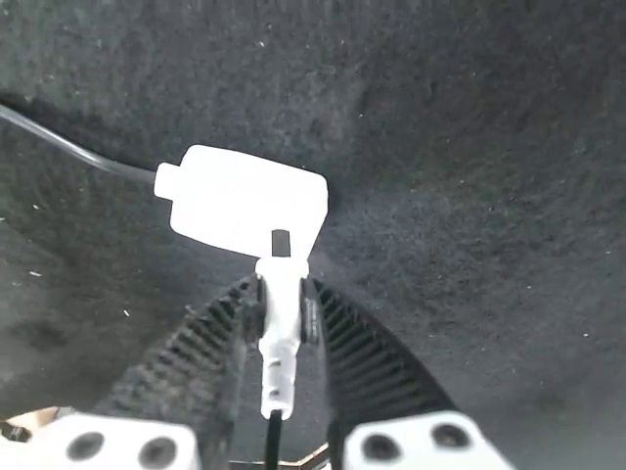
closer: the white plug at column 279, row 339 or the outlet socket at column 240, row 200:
white plug
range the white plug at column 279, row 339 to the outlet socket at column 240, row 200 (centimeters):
4.6
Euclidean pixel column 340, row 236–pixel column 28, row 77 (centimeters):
11.6
